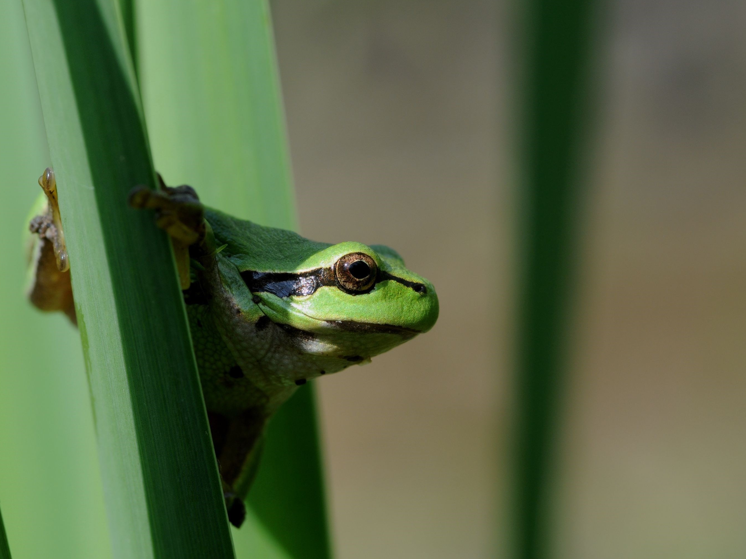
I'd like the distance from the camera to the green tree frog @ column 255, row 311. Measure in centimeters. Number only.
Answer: 7.4
